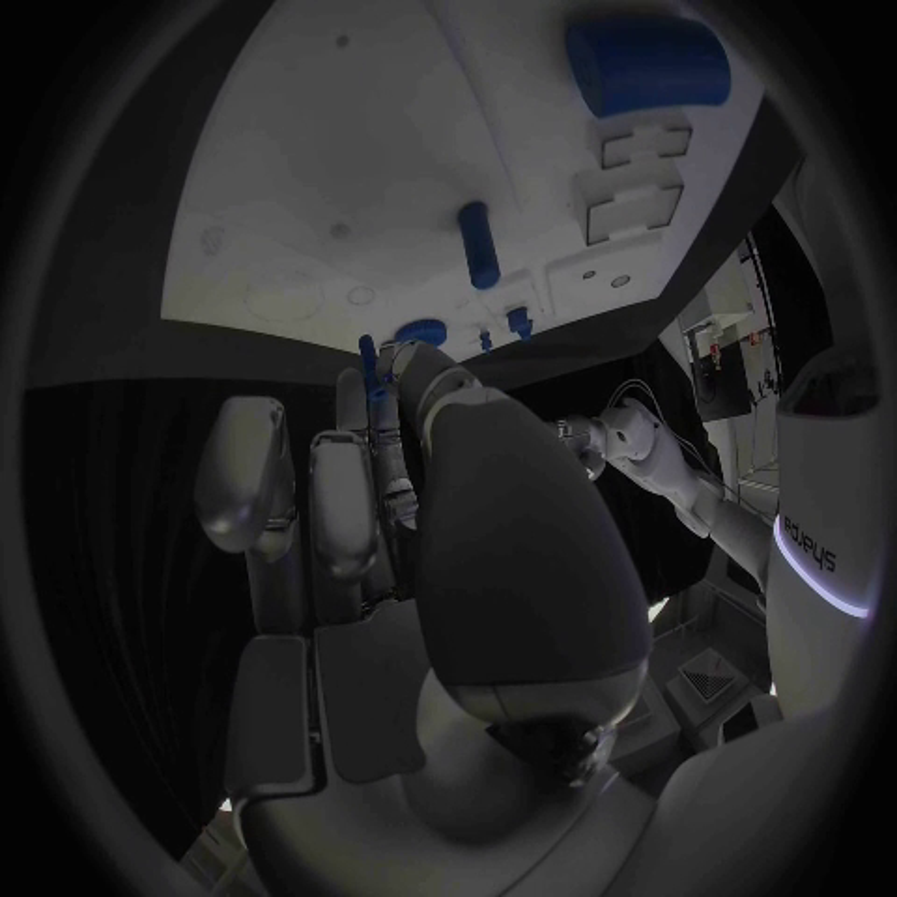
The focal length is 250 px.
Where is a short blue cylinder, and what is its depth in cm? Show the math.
Location: (484, 270)
Edge pixels: (470, 204), (488, 289)
Apparent size = sqrt((488 - 470)**2 + (289 - 204)**2) = 87 px
True size ~ 4.1 cm
Depth = focal length * true size / apparent size = 250 * 4.1 / 87 = 11.8 cm
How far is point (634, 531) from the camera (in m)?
1.079
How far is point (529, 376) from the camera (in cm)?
66.1
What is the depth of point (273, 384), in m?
0.298
